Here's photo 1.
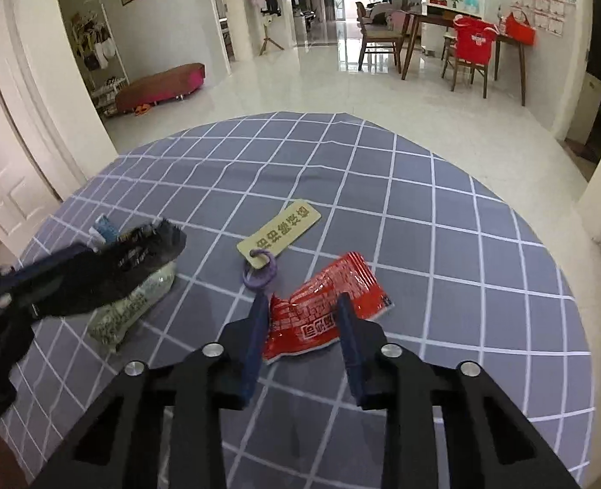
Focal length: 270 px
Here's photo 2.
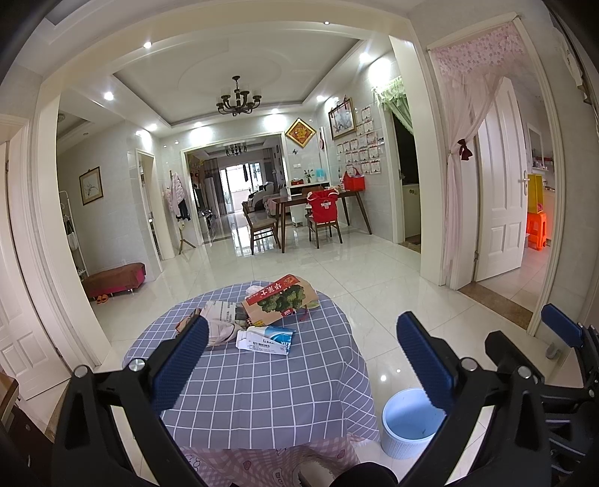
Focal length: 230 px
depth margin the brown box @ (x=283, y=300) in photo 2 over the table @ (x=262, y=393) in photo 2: 21 cm
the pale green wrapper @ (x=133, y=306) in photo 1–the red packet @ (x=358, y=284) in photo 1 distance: 13 cm
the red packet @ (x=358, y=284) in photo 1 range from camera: 13 cm
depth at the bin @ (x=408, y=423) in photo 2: 66 cm
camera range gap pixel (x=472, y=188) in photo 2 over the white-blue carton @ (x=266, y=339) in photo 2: 96 cm
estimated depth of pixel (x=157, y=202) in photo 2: 358 cm
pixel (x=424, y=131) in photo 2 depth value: 146 cm
